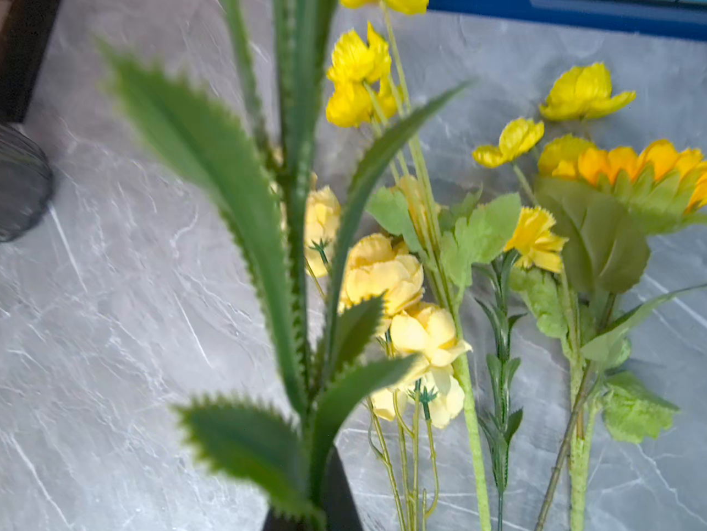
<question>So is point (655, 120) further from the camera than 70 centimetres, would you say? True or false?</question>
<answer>false</answer>
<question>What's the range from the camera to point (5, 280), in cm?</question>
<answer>29.6 centimetres</answer>
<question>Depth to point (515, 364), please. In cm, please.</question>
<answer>26.9 centimetres</answer>
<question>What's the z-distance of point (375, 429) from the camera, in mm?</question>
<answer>284 millimetres</answer>
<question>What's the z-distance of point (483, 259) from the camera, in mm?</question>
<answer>270 millimetres</answer>
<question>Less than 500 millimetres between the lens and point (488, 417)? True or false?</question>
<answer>true</answer>
